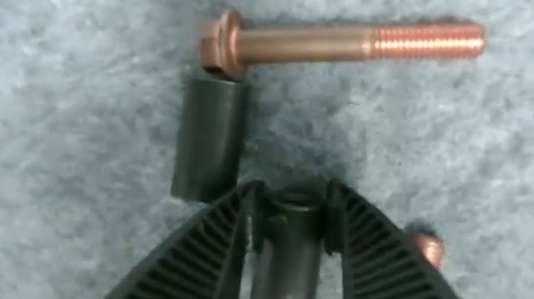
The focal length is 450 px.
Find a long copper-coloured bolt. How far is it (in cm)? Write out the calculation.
Position in the image: (341, 43)
Edges: (200, 43), (474, 56)
Apparent size = sqrt((474 - 200)^2 + (56 - 43)^2) = 274 px
Actual size: about 7.5 cm
Depth = focal length * actual size / apparent size = 450 * 7.5 / 274 = 12.3 cm
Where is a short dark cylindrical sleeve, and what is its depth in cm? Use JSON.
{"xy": [289, 271], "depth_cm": 11.3}
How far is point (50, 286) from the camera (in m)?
0.15
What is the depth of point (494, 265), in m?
0.12
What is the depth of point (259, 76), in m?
0.14
